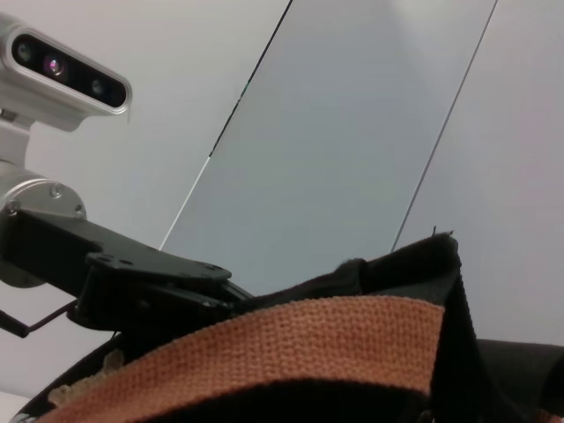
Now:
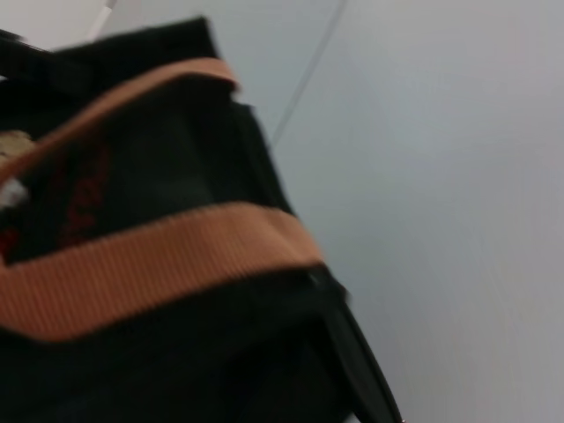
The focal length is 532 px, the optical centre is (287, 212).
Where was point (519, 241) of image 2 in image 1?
out of view
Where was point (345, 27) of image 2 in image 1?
[443, 175]
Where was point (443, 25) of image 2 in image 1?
[551, 171]
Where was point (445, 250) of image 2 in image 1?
out of view
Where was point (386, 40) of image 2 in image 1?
[489, 187]
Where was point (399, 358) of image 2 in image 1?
out of view
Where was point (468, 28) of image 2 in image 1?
out of view
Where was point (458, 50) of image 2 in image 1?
out of view
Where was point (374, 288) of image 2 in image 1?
out of view
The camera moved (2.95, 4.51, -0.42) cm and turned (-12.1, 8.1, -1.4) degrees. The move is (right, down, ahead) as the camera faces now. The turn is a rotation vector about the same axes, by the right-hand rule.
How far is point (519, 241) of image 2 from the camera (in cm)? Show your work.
In image 1: out of view, so can't triangulate
Depth ~ 49.1 cm
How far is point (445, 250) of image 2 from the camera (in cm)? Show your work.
In image 1: out of view, so can't triangulate
Depth ~ 51.5 cm
